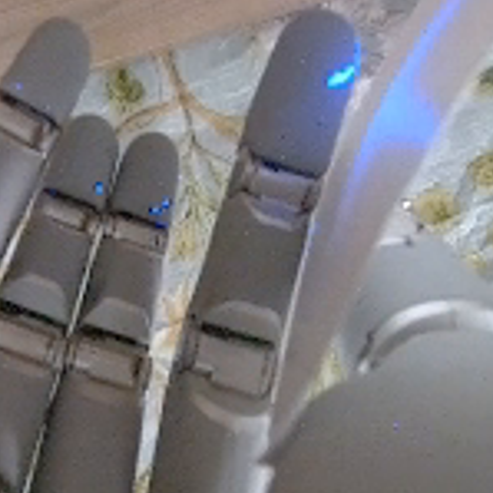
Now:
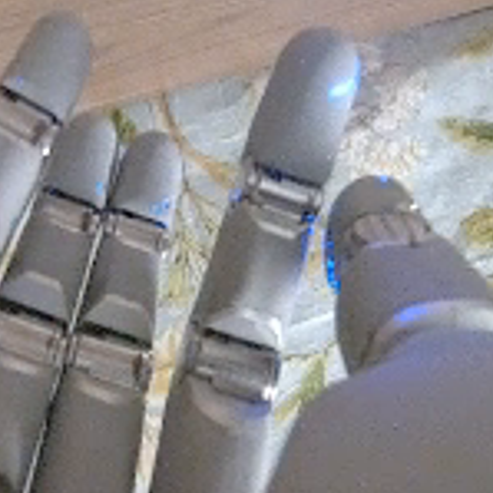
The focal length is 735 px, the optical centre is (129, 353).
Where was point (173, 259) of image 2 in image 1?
[183, 216]
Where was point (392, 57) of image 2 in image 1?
[394, 5]
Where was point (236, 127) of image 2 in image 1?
[241, 82]
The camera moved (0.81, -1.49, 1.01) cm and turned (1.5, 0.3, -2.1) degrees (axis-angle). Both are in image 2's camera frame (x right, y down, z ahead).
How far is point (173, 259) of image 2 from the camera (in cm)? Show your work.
Match in image 1: (183, 216)
Lens distortion: small, but non-square pixels can throw off triangulation
Depth by eye ~ 51.3 cm
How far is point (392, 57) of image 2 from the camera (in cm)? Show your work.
Match in image 1: (394, 5)
Lens distortion: small, but non-square pixels can throw off triangulation
Depth by eye ~ 52.1 cm
